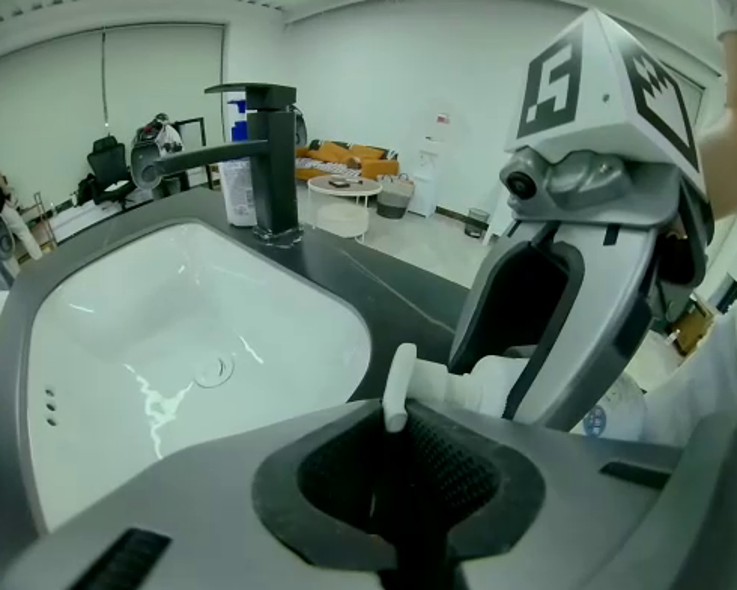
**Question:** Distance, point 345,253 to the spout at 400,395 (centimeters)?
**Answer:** 21.1 centimeters or so.

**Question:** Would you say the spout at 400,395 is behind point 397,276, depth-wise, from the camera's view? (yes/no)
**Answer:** No.

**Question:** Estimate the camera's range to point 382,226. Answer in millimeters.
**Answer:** I'd say 2483 millimeters.

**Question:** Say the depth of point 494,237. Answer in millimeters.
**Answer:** Maybe 2457 millimeters.

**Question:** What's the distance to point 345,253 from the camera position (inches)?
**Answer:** Its depth is about 11.2 inches.

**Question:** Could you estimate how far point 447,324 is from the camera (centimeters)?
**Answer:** Somewhere near 20.2 centimeters.

